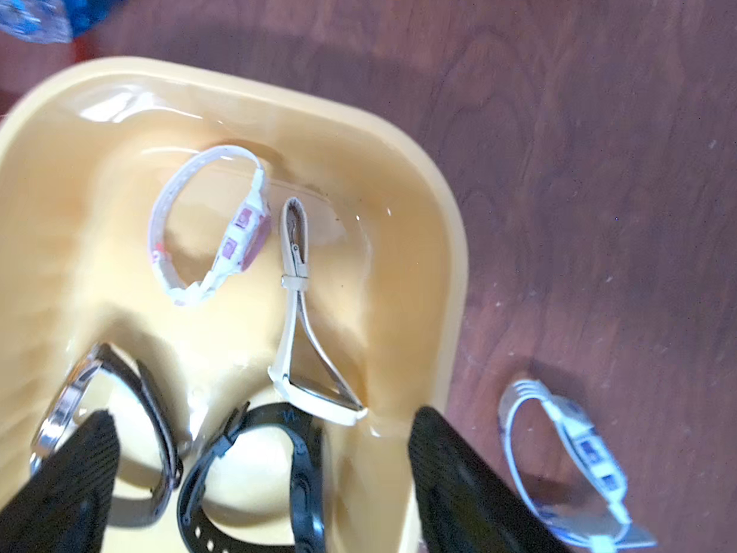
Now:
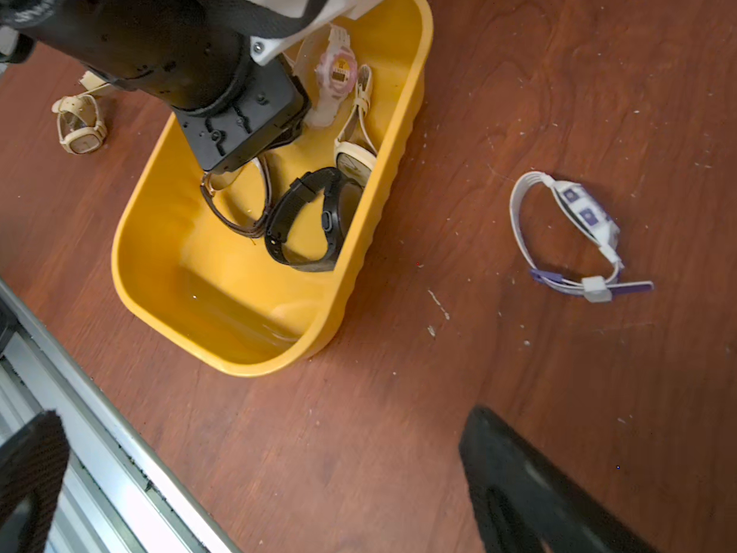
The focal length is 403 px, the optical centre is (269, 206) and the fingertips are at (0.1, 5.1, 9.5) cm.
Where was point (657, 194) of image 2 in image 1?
[624, 384]
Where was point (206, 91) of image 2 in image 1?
out of view
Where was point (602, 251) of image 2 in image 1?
[610, 507]
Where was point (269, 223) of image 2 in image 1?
[182, 504]
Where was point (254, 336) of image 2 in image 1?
out of view
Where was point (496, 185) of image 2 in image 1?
[474, 378]
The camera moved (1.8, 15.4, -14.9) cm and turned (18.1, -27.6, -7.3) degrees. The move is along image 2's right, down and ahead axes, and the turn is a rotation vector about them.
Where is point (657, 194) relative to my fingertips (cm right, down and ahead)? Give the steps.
Match in image 1: (624, 384)
Lens distortion: small
Corrected for the turn = (624, 384) rotated by (-18.1, 27.6, 7.3) degrees = (1763, 1250)
Parallax in x = 1763 - 657 = 1106 px
Pixels from centre = 1763 - 269 = 1494 px
Depth = (focal length * move right - pixels from centre * move ahead) / parallax = (403 * 1.8 - 1494 * (-14.9)) / 1106 = (725.4 - (-22260.6)) / 1106 = 22986 / 1106 = 20.8 cm
Right of the camera ~ 20.2 cm
Down from the camera ~ -0.6 cm
Offset = (right, down, depth) - fingertips = (20.2, -0.6, 20.8) - (0.1, 5.1, 9.5) = (20.1, -5.7, 11.3) cm
Would the fingertips close on that exact spot? no
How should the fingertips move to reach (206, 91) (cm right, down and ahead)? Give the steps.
Match in image 1: out of view, so can't triangulate
Depth by eye ~ 20.6 cm
Right of the camera ~ -3.2 cm
Down from the camera ~ -5.5 cm
Offset = (right, down, depth) - fingertips = (-3.2, -5.5, 20.6) - (0.1, 5.1, 9.5) = (-3.3, -10.6, 11.1) cm
Would the fingertips close on that exact spot? no
